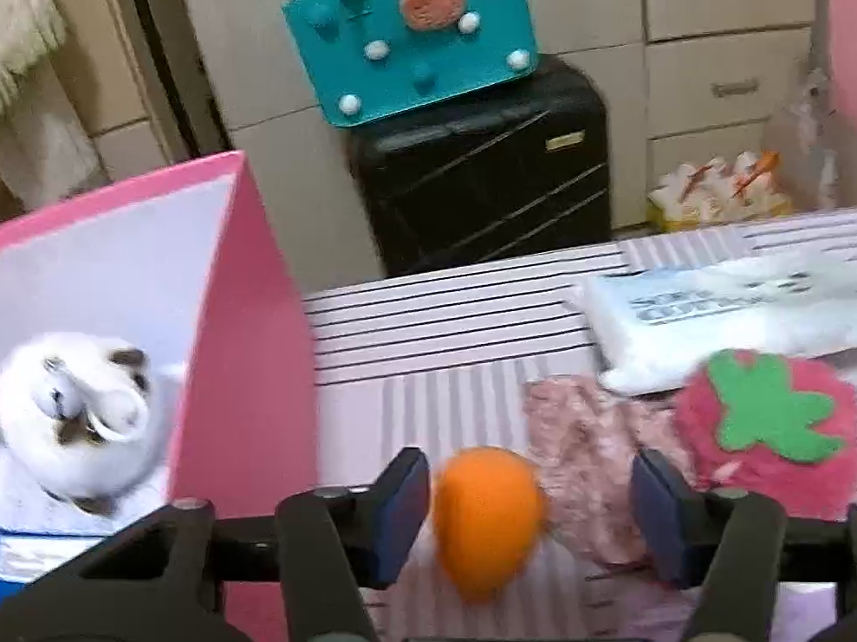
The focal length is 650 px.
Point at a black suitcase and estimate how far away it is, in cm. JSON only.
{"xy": [482, 159], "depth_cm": 83.8}
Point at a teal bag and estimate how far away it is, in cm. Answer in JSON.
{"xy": [412, 29], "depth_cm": 73.1}
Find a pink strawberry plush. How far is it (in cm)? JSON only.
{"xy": [772, 428], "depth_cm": 17.2}
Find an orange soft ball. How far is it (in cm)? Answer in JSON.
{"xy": [488, 523], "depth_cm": 20.4}
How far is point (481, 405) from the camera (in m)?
0.28
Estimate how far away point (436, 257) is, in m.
0.91
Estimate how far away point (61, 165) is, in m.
0.92
